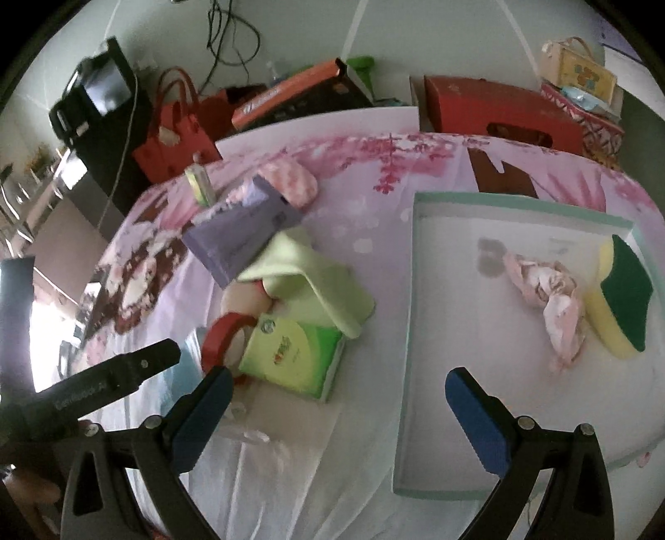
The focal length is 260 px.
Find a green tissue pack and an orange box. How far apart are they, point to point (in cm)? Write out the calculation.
Green tissue pack: at (291, 357), depth ≈ 16.1 cm
Orange box: at (291, 96), depth ≈ 33.8 cm
Gap across the image ≈ 38.3 cm
Depth gap = 33.8 - 16.1 = 17.7 cm
Total distance = sqrt(gap across the image^2 + depth gap^2) = sqrt(38.3^2 + 17.7^2) = 42.2 cm
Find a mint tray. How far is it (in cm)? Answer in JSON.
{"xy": [409, 299], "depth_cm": 19.1}
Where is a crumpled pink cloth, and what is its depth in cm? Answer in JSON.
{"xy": [553, 299], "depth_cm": 12.4}
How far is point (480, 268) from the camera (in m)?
0.187
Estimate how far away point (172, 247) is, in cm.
30.8
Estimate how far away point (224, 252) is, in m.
0.203
